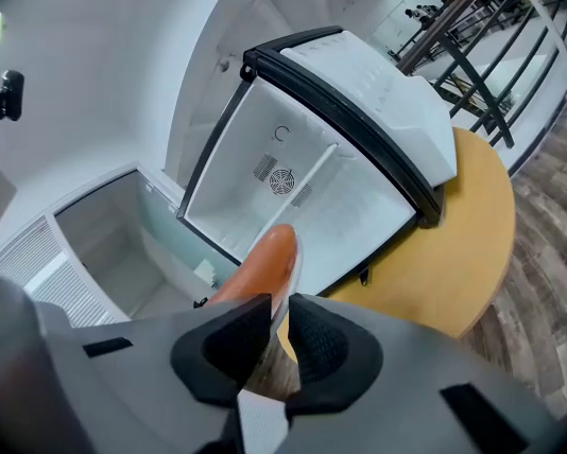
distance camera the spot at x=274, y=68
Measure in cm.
17.5 cm
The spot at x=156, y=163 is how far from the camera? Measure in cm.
118.6 cm
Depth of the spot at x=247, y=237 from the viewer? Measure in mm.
466 mm
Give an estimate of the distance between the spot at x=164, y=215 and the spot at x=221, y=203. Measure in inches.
52.0 in
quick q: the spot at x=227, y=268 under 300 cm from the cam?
Yes
